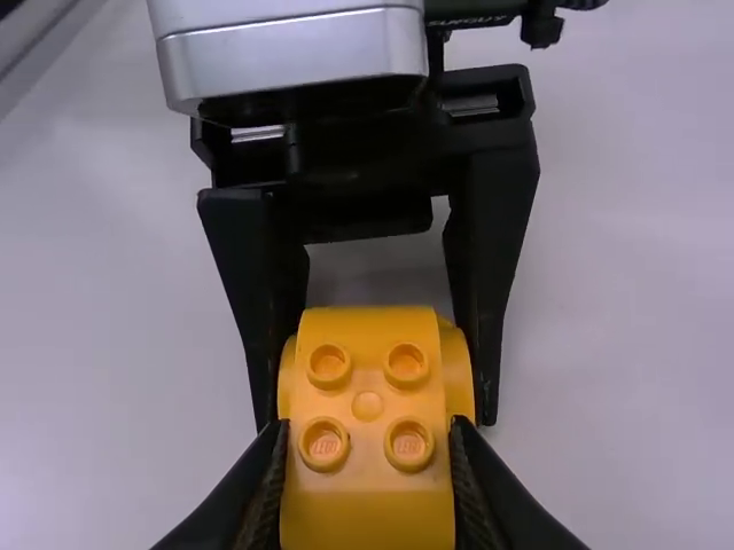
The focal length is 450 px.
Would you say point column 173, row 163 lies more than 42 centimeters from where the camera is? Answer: No
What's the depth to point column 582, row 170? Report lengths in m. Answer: I'd say 0.213 meters.
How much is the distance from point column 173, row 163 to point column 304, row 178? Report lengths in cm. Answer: About 16.1 centimeters, straight-line.
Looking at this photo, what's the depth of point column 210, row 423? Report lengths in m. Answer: Somewhere near 0.154 meters.
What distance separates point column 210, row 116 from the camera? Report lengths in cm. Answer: Close to 9.1 centimeters.
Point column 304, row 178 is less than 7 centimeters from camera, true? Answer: No
